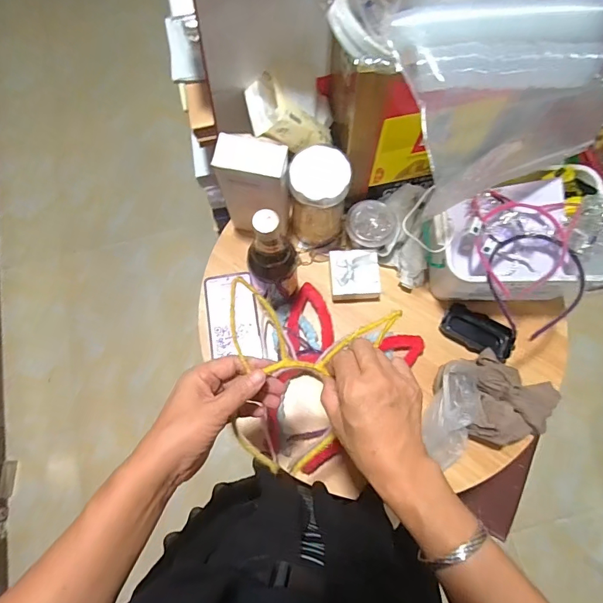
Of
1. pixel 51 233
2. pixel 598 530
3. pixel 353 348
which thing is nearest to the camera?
pixel 353 348

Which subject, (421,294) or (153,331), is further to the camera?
(153,331)

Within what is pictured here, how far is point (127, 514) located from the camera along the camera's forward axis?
32.8 cm

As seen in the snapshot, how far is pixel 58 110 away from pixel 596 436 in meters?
2.127

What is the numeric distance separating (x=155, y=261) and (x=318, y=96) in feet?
3.060

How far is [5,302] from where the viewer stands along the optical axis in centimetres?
134.2

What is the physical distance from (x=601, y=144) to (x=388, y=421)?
4.684 feet

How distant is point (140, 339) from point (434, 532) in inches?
47.57

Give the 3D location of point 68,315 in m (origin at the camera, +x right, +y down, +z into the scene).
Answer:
(-0.745, 0.044, 1.338)

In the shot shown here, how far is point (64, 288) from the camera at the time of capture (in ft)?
4.460

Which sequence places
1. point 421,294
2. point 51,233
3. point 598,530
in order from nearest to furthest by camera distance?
1. point 421,294
2. point 598,530
3. point 51,233

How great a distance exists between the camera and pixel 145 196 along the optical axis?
1.428 m

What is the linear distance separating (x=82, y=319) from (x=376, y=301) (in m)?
1.052

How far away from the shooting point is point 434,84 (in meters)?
0.430

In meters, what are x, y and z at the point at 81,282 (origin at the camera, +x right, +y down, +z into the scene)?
(-0.724, -0.062, 1.372)

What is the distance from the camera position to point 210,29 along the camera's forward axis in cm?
52.8

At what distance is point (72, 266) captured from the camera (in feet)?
4.580

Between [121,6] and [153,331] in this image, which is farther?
[121,6]

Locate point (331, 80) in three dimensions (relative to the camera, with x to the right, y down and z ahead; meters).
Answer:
(0.043, -0.314, 0.593)

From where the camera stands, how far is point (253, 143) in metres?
0.538

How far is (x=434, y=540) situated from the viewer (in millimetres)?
309

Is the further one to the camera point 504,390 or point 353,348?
point 504,390

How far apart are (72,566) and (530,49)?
60.3cm
